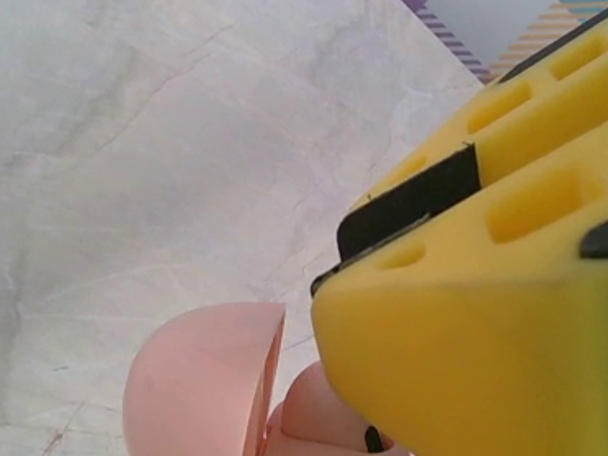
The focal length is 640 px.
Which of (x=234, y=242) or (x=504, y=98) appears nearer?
(x=504, y=98)

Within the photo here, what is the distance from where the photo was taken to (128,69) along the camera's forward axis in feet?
1.047

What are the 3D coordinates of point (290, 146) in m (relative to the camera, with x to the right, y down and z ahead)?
(-0.007, -0.044, 0.356)

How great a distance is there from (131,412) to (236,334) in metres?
0.015

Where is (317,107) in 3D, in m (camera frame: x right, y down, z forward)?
(0.009, -0.073, 0.396)

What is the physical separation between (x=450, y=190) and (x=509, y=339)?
0.036 m

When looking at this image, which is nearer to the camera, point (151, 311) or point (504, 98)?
point (504, 98)

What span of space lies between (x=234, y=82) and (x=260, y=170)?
0.062 m

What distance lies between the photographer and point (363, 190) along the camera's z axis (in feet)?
1.215

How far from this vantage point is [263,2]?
1.421 ft

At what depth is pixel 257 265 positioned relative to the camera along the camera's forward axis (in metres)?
0.289

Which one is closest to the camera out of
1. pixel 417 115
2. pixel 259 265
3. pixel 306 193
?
pixel 259 265

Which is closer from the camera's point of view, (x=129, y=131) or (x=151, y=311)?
(x=151, y=311)

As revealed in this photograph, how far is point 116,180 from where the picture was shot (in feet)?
0.899

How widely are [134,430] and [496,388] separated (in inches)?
1.58

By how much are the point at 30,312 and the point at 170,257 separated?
6.3 centimetres

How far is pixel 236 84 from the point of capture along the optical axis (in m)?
0.362

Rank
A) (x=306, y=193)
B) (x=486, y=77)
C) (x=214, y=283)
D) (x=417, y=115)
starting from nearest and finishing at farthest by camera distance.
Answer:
(x=214, y=283) → (x=306, y=193) → (x=417, y=115) → (x=486, y=77)

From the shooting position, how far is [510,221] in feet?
0.200

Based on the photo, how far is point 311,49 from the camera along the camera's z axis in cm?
43.1

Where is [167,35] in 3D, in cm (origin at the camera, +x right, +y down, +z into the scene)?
(-7.2, -10.2, 35.3)

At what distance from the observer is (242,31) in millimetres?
396

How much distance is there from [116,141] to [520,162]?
0.773ft
